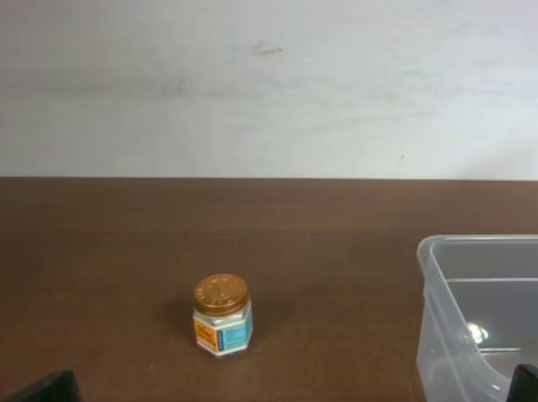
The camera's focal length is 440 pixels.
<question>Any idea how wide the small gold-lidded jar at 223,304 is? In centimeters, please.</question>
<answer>4.3</answer>
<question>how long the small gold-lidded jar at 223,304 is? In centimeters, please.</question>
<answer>6.1</answer>
